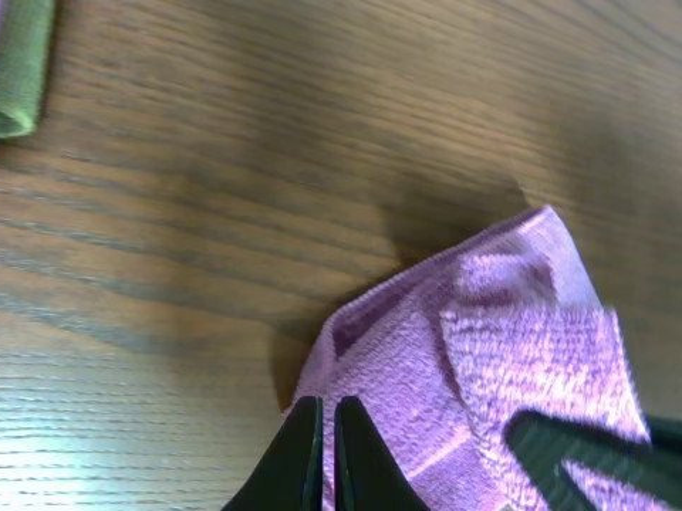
Between the point at (218, 129) and the point at (425, 189), how much farther out is the latter?
a) 2.6 in
b) 0.5 in
c) 0.8 in
d) 1.5 in
d
In terms of distance to the camera, which is greater: the point at (529, 379) or the point at (178, 53)?
a) the point at (529, 379)
b) the point at (178, 53)
b
Measure the straight-line distance from the point at (218, 129) to the point at (513, 114).
a) 6.2 in
b) 14.4 in
c) 9.5 in
d) 4.1 in
a
Depth of the point at (246, 124) from the viewer?
a) 7.6 in
b) 4.7 in
a
